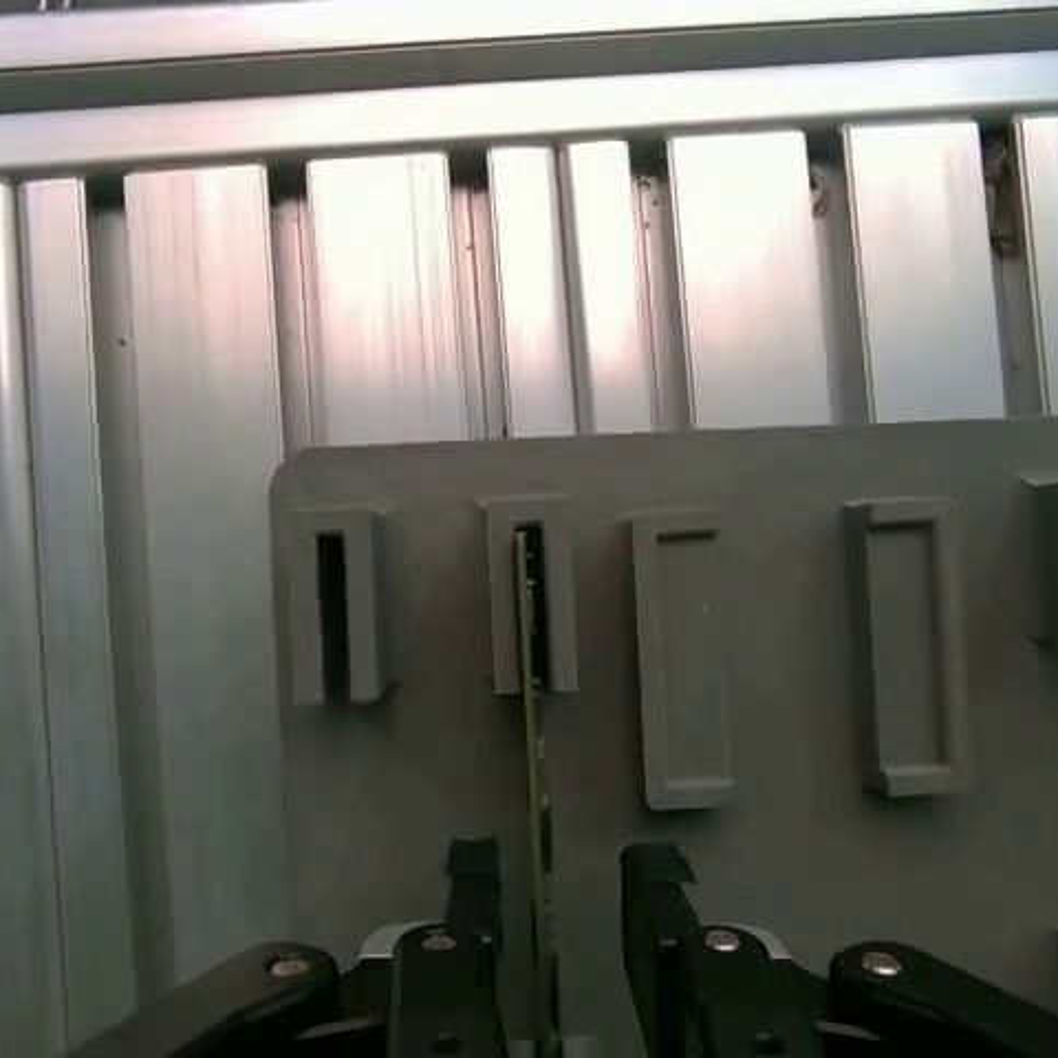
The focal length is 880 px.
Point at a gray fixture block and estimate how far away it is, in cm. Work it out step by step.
Position in the image: (902, 541)
Edges: (900, 500), (916, 795)
Span in the image = sqrt((916 - 900)^2 + (795 - 500)^2) = 295 px
Real span ≈ 5.8 cm
Depth = focal length * real span / span in the image = 880 * 5.8 / 295 = 17.3 cm
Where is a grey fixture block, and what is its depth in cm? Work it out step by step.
Position in the image: (682, 666)
Edges: (674, 509), (690, 807)
Span in the image = sqrt((690 - 674)^2 + (807 - 509)^2) = 298 px
Real span ≈ 5.8 cm
Depth = focal length * real span / span in the image = 880 * 5.8 / 298 = 17.1 cm
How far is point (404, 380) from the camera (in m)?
0.19
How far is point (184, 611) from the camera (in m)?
0.19
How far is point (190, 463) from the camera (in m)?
0.19
